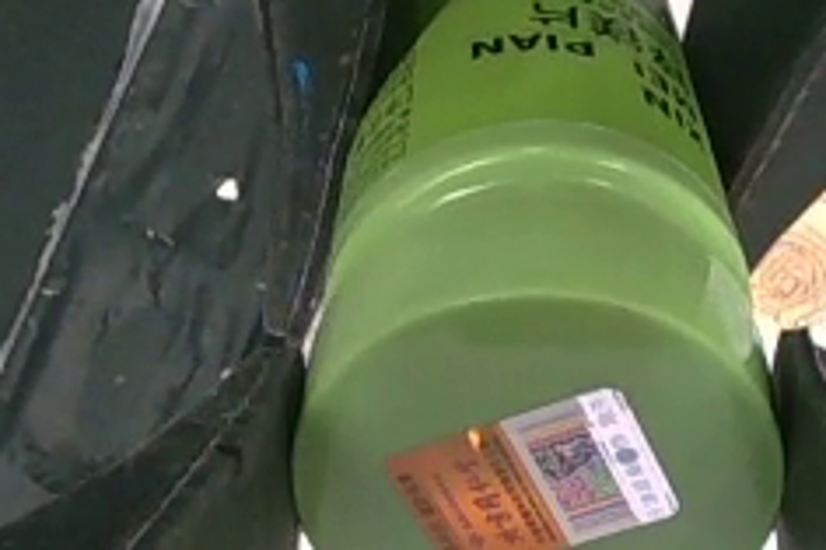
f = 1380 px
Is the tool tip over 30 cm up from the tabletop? no
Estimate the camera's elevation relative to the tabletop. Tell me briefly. The camera is at 37.4 cm.
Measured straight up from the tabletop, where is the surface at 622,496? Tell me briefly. It's 23.7 cm up.
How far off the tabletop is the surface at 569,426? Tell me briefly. Its height is 24.2 cm.
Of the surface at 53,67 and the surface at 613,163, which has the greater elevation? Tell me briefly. It's the surface at 613,163.
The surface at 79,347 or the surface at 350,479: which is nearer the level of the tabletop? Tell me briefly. The surface at 79,347 is lower.
